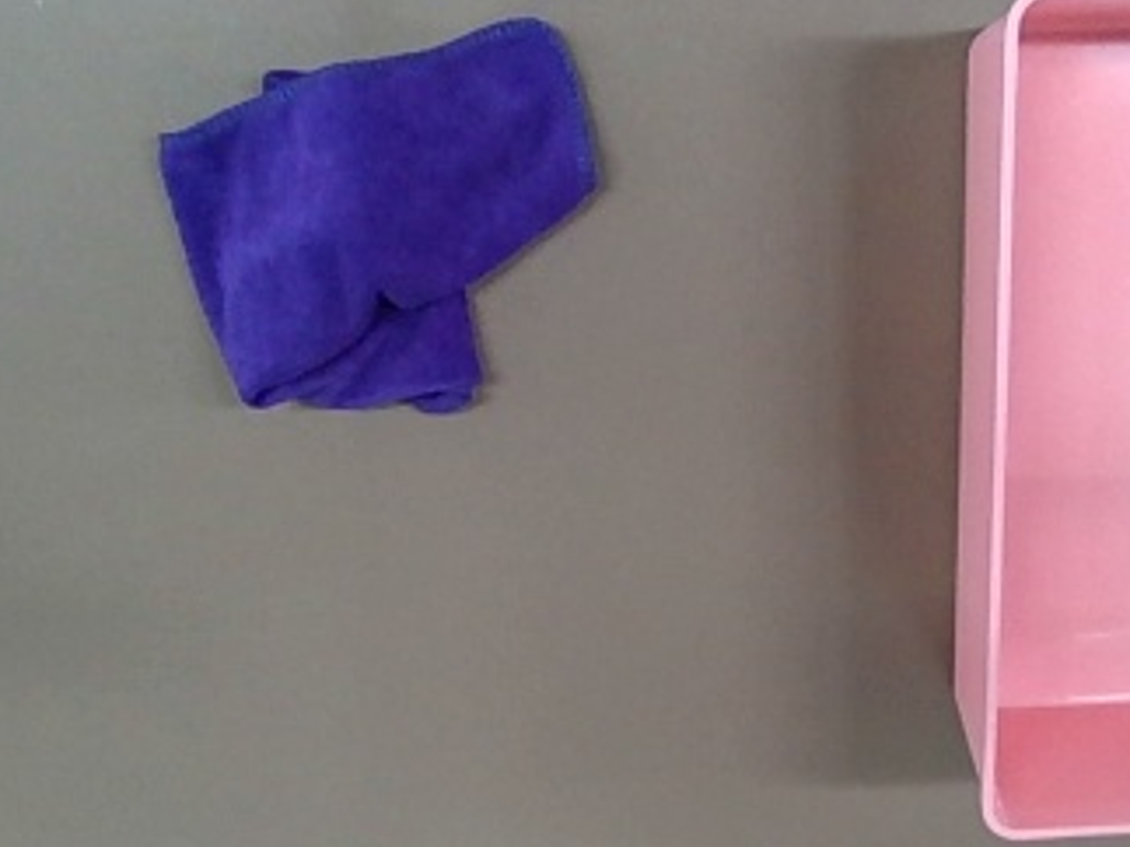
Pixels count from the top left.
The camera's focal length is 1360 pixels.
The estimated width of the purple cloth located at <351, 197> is 6.6 in.
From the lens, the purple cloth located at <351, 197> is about 20.5 in away.
